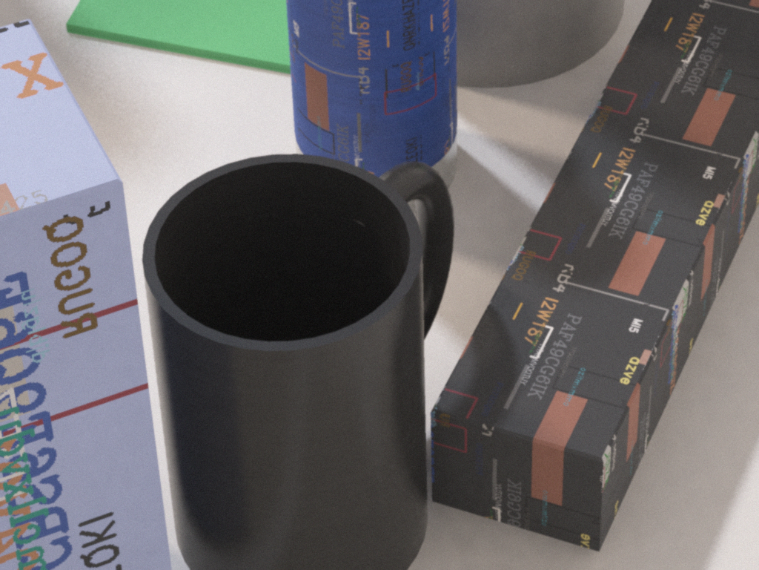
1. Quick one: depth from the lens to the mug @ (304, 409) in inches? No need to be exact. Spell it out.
Twenty-five inches.
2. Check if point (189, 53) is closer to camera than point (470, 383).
No.
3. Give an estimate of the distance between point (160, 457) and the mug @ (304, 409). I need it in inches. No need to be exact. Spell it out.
Four inches.
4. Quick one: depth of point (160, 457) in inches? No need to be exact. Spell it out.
Twenty-nine inches.
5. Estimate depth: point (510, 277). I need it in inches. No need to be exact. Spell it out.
Twenty-nine inches.
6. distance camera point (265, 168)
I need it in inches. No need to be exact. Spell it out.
Twenty-seven inches.
